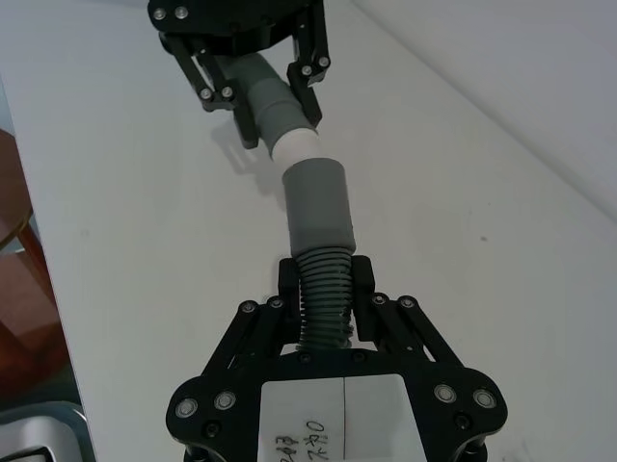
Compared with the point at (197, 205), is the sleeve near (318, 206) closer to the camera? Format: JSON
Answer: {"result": true}
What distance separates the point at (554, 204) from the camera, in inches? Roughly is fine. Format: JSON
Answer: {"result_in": 14}
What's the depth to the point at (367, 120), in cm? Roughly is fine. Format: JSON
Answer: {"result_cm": 39}
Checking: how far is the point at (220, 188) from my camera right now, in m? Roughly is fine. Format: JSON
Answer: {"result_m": 0.31}
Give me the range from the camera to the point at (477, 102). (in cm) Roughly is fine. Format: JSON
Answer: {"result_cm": 46}
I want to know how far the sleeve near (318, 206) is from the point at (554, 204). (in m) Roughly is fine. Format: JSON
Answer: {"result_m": 0.29}
